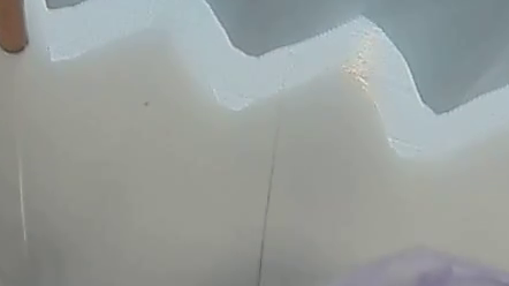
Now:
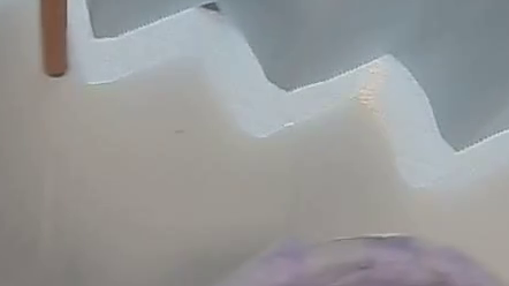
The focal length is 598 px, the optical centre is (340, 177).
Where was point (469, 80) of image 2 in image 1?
[451, 40]
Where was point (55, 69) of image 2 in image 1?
[13, 45]
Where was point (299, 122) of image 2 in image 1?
[277, 93]
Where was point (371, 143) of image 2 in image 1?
[352, 110]
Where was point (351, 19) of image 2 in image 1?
out of view
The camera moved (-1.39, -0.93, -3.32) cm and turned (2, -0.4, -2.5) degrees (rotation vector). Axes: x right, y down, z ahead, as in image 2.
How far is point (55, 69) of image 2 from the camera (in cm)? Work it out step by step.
Match in image 1: (13, 45)
Lens distortion: too large to triangulate
Estimated depth ≈ 52.2 cm
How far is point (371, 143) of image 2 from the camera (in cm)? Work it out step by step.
Match in image 1: (352, 110)
Lens distortion: small
Corrected for the turn = (352, 110) rotated by (-2, 0.4, 2.5) degrees = (359, 132)
Disparity in x = 359 − 371 = -12 px
Pixels from centre = 359 − 340 = 19 px
Depth = (focal length × move right − pixels from centre × move ahead) ÷ disparity = (598 × (-1.39) − 19 × (-3.32)) ÷ (-12) = (-831.22 − (-63.08)) ÷ (-12) = -768.14 ÷ (-12) = 64.0 cm
